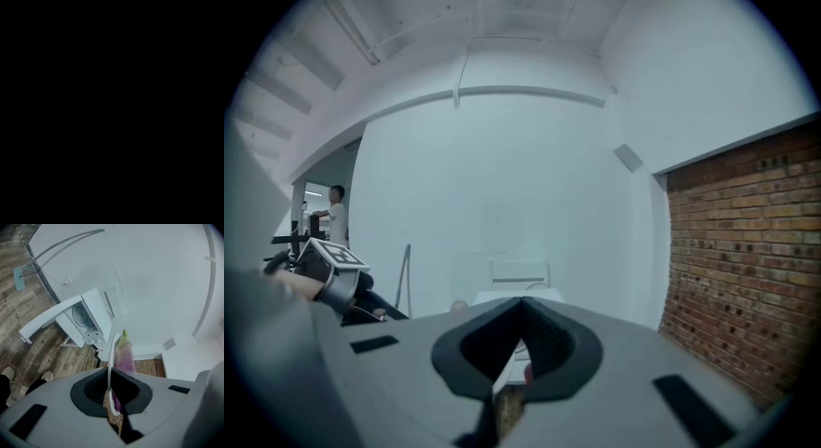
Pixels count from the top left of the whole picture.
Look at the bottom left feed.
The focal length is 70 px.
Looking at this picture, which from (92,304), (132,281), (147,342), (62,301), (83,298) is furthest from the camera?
(147,342)

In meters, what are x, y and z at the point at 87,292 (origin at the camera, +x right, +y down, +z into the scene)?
(-0.164, -0.292, 0.380)

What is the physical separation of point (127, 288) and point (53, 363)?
118.1cm

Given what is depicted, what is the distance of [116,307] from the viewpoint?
0.669 metres

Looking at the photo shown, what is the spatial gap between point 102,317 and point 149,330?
27.18 inches

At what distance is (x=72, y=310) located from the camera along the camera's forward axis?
49.9 centimetres

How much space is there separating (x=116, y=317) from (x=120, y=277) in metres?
0.409

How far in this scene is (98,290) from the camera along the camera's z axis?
564 mm

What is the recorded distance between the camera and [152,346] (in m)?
1.109

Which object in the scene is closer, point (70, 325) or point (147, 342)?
point (70, 325)

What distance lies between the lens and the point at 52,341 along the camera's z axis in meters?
0.636

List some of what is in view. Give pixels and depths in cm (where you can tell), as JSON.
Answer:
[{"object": "microwave", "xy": [84, 318], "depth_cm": 62.7}, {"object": "plate", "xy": [110, 368]}, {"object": "eggplant", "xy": [123, 353]}]

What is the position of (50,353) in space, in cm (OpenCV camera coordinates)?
(-73.4, 21.1, 59.6)

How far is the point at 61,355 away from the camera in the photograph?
0.730m

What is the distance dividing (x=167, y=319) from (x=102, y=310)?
32.22 inches

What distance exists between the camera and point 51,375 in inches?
21.56

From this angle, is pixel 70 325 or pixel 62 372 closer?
pixel 70 325

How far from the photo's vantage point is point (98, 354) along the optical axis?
141.7 centimetres
